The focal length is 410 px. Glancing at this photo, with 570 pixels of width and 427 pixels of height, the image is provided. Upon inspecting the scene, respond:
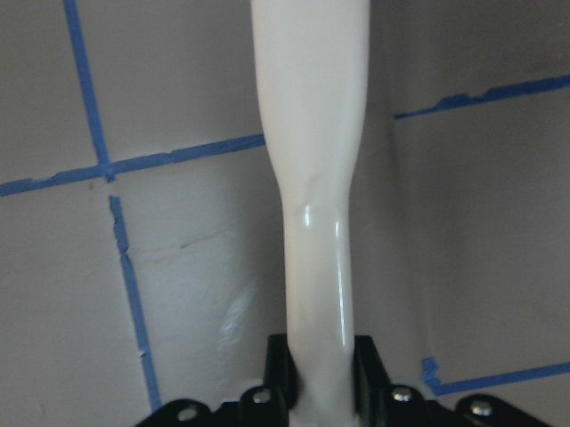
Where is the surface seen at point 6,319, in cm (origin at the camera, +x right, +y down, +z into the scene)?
(-24.5, 9.1, 35.9)

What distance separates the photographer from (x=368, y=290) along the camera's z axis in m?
0.35

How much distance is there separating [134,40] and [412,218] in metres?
0.27

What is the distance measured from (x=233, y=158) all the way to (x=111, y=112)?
0.10m

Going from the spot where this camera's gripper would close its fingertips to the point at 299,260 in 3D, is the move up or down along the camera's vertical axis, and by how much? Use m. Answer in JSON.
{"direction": "up", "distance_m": 0.042}

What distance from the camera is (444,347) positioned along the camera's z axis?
357mm

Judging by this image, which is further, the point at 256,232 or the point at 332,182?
the point at 256,232

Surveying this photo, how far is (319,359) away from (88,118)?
0.945 feet

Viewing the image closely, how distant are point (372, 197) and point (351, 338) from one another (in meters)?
0.21

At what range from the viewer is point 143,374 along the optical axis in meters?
0.36

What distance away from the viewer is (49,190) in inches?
13.52

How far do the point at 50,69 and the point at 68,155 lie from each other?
6.9 cm

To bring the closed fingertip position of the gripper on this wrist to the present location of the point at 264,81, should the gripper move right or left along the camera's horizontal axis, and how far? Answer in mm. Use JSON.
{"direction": "left", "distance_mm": 21}

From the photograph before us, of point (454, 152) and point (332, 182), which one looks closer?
point (332, 182)

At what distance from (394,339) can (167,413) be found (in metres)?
0.29

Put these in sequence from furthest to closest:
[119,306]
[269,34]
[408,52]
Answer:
[119,306] > [408,52] > [269,34]

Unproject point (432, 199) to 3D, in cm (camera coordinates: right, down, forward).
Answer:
(12.0, -1.3, 34.1)

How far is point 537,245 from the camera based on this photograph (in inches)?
13.60

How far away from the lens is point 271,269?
35.1 centimetres

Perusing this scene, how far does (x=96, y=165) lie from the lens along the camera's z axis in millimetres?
340

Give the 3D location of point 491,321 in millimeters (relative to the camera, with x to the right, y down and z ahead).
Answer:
(175, 92, 354)

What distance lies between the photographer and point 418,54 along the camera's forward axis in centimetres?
32.6

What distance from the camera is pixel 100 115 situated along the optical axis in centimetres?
33.5

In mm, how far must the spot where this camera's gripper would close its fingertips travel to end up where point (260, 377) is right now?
221

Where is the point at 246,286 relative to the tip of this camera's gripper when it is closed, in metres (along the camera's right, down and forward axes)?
(-0.048, 0.003, 0.193)

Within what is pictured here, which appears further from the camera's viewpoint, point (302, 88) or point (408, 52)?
point (408, 52)

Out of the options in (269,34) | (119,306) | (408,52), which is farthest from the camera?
(119,306)
